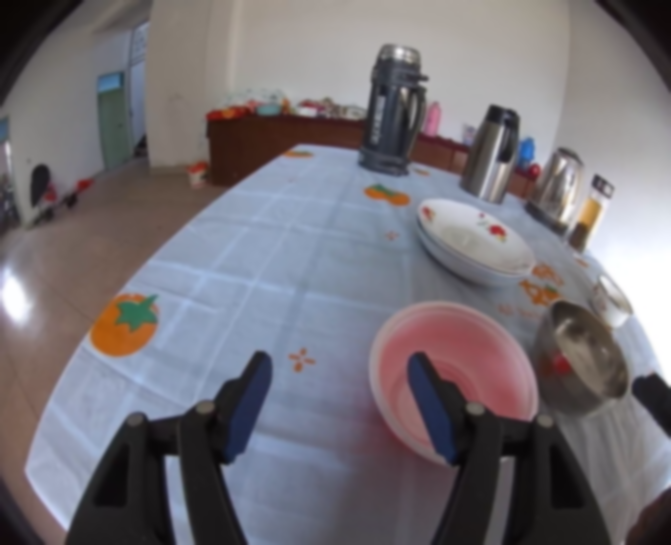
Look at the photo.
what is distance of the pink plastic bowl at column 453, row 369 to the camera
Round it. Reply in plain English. The camera sees the pink plastic bowl at column 453, row 369 at a depth of 19 cm.
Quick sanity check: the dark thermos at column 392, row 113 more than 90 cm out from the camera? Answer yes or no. No
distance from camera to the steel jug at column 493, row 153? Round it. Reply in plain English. The steel jug at column 493, row 153 is at a depth of 48 cm.
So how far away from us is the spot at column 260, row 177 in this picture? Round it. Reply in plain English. The camera sees the spot at column 260, row 177 at a depth of 47 cm.
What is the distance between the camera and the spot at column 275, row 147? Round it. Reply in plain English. The spot at column 275, row 147 sits 213 cm from the camera.
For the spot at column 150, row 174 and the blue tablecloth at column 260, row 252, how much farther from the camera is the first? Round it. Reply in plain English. From the camera, the spot at column 150, row 174 is more distant than the blue tablecloth at column 260, row 252 by 263 cm.
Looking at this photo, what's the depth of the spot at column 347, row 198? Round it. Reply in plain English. From the lens, the spot at column 347, row 198 is about 42 cm away.
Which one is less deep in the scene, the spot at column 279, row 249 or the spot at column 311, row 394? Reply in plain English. Of the spot at column 279, row 249 and the spot at column 311, row 394, the shallower in depth is the spot at column 311, row 394.
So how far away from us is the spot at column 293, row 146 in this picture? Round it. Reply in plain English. The spot at column 293, row 146 lies at roughly 210 cm from the camera.
